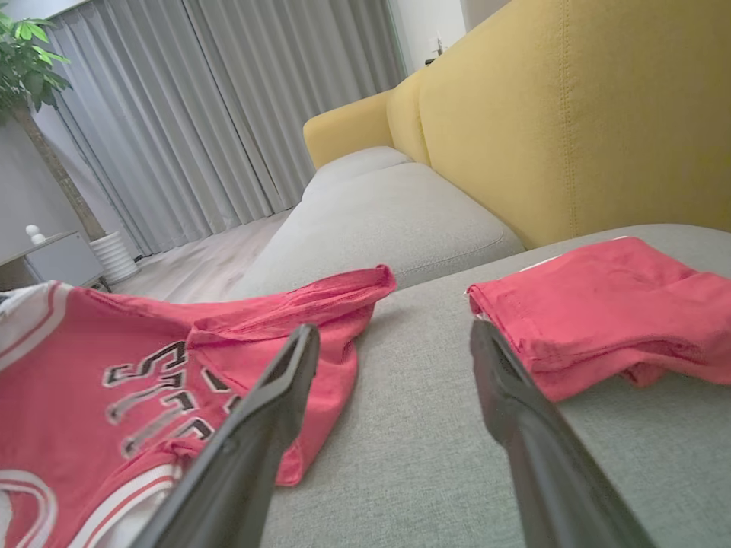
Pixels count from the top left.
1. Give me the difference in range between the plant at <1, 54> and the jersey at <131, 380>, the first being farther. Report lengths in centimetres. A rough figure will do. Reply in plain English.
The depth gap between the jersey at <131, 380> and the farther plant at <1, 54> is 212 centimeters.
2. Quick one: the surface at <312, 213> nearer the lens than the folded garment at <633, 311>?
nope
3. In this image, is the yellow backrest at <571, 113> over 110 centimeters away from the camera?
nope
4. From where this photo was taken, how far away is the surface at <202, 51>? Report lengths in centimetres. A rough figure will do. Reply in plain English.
The surface at <202, 51> has a depth from the camera of 323 centimeters.
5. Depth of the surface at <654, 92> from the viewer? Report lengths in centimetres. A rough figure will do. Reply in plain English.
The z-distance from the camera to the surface at <654, 92> is 47 centimeters.
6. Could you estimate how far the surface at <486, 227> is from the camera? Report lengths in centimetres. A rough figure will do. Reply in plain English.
Seen from the camera, the surface at <486, 227> lies at a depth of 64 centimeters.
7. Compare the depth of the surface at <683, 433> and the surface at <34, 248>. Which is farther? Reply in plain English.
When the surface at <683, 433> and the surface at <34, 248> are compared by camera distance, the farther is the surface at <34, 248>.
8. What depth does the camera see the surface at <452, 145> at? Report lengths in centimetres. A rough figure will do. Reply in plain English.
The surface at <452, 145> has a depth from the camera of 108 centimeters.
